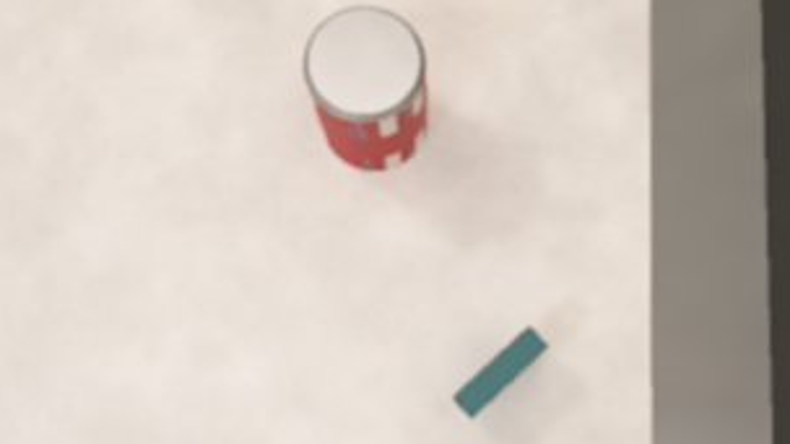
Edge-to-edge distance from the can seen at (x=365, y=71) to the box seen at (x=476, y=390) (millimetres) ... 144
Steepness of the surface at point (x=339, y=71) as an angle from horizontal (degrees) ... 0
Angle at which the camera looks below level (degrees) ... 76
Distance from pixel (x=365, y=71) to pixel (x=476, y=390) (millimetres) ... 208
